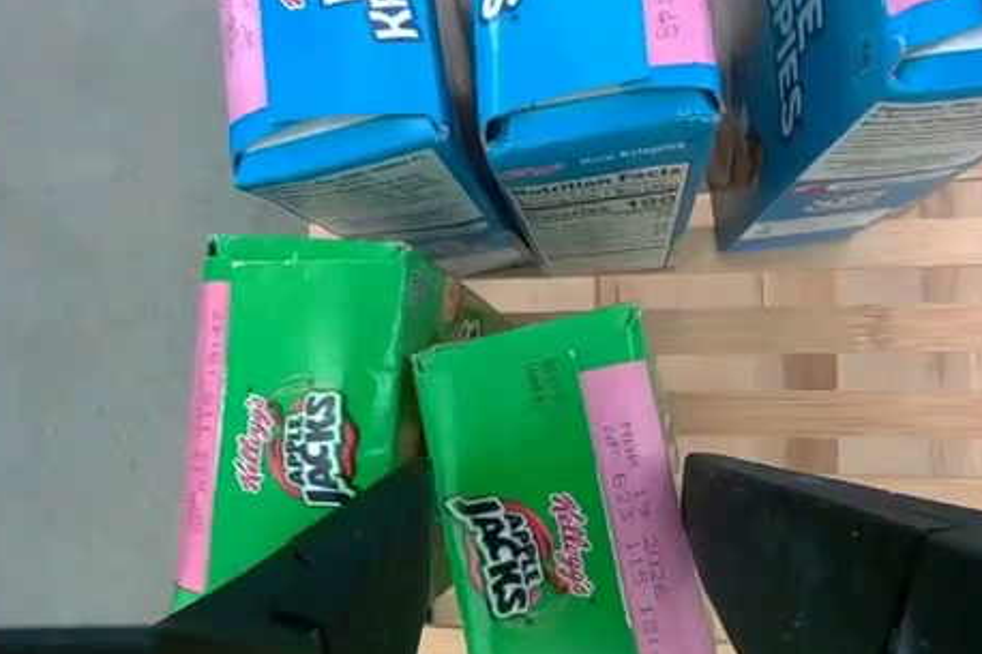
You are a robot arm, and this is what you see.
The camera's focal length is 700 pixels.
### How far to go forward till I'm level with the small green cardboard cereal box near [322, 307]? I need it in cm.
1.8 centimeters

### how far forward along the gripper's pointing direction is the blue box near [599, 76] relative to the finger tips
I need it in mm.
24 millimeters

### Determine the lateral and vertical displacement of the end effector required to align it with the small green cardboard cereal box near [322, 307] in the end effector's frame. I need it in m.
left: 0.039 meters, up: 0.025 meters

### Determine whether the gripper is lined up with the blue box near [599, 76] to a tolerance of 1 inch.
no

